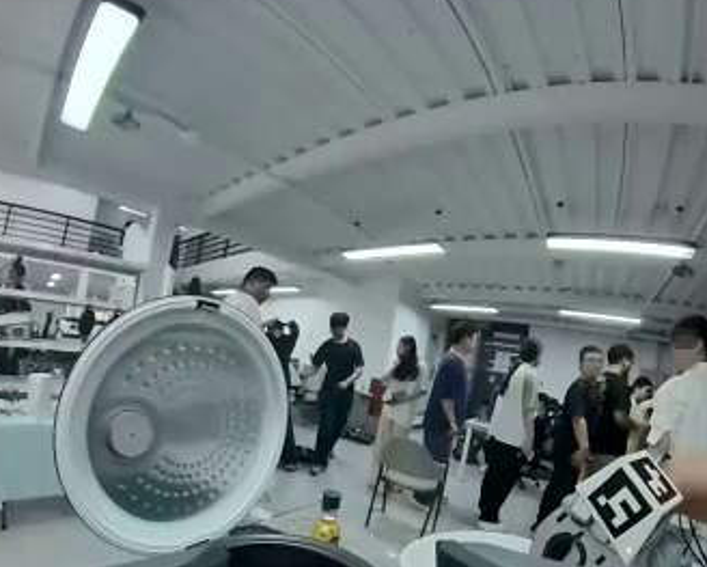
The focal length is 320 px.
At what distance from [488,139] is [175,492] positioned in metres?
2.701

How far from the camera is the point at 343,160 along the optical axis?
8.650ft

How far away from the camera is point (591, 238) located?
2.576m

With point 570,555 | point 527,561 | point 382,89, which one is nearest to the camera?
point 527,561

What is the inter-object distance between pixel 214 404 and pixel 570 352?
5548 mm

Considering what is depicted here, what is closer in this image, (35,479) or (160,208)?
(35,479)

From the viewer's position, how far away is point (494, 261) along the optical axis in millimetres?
4221

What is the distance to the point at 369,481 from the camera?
2.898 m

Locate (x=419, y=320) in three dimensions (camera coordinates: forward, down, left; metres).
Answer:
(5.034, 0.539, -1.016)

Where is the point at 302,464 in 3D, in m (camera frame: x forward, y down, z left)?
(3.094, 1.923, 0.539)

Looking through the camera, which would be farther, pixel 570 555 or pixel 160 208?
pixel 160 208

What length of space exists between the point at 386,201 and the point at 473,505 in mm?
3175

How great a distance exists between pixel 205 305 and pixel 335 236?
13.679ft

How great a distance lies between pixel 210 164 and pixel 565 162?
2.993 meters

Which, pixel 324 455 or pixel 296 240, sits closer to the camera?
pixel 324 455

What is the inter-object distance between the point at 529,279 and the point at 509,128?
309.9 centimetres

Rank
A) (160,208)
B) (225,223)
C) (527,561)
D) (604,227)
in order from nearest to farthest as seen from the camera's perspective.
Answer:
(527,561), (604,227), (160,208), (225,223)

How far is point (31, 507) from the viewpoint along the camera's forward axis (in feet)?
3.721

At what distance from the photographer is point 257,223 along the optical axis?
4.217m

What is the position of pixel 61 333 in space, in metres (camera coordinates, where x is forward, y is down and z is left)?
(2.374, 0.272, 2.681)

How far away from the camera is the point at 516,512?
2.523 metres

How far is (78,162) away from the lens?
276.7 centimetres

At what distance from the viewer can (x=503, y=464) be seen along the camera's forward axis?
2.287 meters
